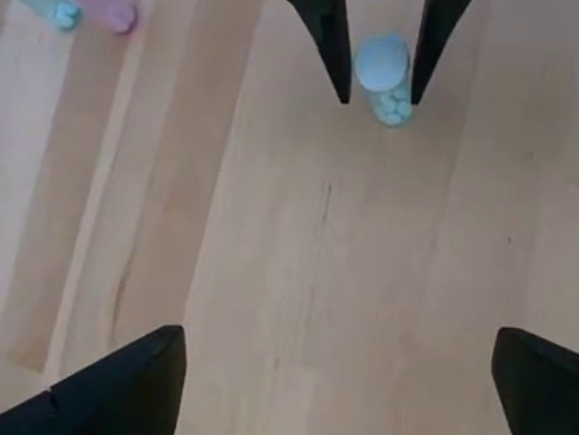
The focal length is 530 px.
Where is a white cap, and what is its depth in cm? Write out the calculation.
Pixel: (380, 61)
Endpoints: (381, 37), (381, 91)
Apparent size = 91 - 37 = 54 px
Physical size ≈ 2.6 cm
Distance from the camera = focal length × physical size / apparent size = 530 × 2.6 / 54 = 25.5 cm
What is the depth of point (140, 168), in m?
0.360
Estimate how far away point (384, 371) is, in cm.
29.7
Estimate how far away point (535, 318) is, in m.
0.276
